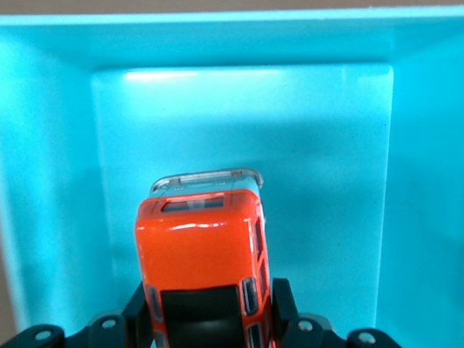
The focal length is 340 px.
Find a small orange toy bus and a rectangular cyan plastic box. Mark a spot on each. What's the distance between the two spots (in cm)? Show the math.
Small orange toy bus: at (200, 237), depth ≈ 11.9 cm
Rectangular cyan plastic box: at (369, 113), depth ≈ 24.2 cm
Difference in the image plane ≈ 12.5 cm
Depth difference = 24.2 - 11.9 = 12.3 cm
Straight-line distance = √(difference in the image plane² + depth difference²) = √(12.5² + 12.3²) = 17.5 cm
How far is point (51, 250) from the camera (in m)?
0.203
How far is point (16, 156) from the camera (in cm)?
17.3
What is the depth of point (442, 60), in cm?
19.0
